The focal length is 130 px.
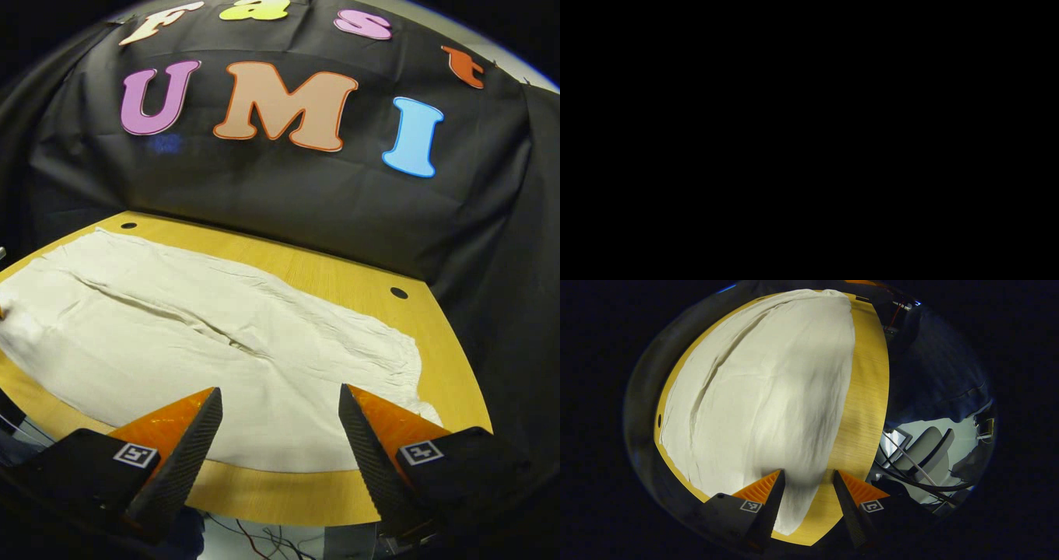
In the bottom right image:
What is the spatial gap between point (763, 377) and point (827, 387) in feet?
0.281

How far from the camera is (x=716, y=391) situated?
149 millimetres

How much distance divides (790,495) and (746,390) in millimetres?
169

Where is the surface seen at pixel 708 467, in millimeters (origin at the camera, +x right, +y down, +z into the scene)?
(-165, 85, 141)

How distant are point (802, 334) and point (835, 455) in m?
0.208

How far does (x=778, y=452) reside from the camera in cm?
14.0

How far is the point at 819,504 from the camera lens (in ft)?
0.443

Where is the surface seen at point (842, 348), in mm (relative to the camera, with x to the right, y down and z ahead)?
(47, -121, 146)

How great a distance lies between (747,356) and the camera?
0.153 metres

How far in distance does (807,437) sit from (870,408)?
8.6cm

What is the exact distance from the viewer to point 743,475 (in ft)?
0.458

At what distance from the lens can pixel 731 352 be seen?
0.507 ft

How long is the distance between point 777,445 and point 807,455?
0.037 m

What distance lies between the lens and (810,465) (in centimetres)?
13.6

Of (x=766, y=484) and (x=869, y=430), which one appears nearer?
(x=766, y=484)

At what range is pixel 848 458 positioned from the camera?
0.138m

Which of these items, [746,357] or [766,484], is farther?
[746,357]

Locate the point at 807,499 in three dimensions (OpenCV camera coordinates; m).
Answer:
(-0.003, 0.114, 0.135)

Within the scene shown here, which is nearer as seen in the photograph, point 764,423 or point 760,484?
point 760,484

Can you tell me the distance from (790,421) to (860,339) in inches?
7.18

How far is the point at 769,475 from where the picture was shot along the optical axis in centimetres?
11.8
